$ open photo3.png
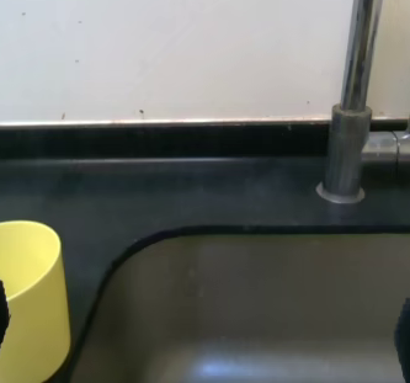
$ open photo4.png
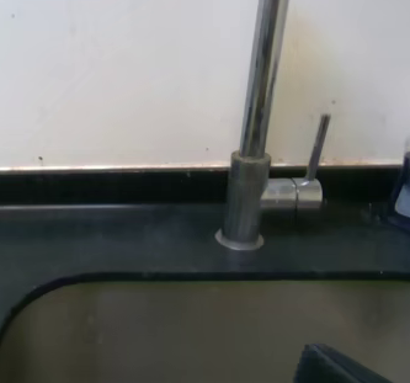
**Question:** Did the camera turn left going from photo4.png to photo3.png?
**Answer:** yes

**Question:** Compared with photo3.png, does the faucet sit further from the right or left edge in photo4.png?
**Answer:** right

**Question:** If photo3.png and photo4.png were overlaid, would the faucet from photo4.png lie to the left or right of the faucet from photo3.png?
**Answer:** left

